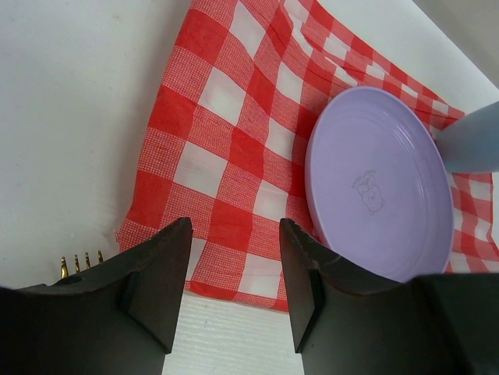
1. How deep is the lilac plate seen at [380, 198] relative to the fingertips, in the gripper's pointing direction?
10.3 cm.
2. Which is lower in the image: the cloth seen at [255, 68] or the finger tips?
The finger tips.
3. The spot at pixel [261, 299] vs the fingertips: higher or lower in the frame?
Lower.
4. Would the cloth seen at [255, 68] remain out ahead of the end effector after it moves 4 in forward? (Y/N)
Y.
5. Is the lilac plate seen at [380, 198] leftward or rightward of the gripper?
Right.
